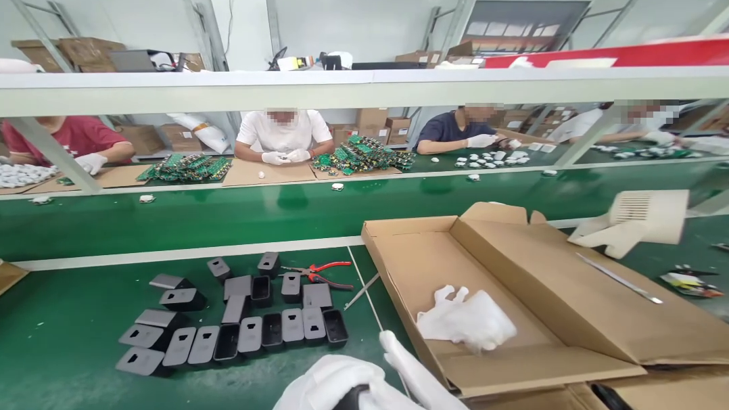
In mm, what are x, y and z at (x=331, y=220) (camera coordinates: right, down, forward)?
(-232, 145, 1458)

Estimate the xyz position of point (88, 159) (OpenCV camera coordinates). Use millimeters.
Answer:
(-1110, -253, 651)

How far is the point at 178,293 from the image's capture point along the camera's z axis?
308 millimetres

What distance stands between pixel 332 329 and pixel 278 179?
72.8 cm

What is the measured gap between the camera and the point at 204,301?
0.341 metres

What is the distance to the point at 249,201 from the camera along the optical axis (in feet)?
3.405

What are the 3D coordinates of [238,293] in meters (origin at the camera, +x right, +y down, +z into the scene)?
(-0.222, 0.209, 0.333)

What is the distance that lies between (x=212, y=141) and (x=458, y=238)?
10.586 ft

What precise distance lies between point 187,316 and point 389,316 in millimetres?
373

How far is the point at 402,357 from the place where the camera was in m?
0.185

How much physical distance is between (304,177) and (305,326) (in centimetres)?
72.4

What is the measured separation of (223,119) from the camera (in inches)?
99.13

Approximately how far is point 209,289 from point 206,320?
0.077 metres

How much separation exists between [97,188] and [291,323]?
0.993m

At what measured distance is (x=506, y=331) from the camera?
0.372 metres

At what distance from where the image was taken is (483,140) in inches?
51.33

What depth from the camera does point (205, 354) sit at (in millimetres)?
241

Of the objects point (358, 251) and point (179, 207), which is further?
point (179, 207)

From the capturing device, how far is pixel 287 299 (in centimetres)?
37.2
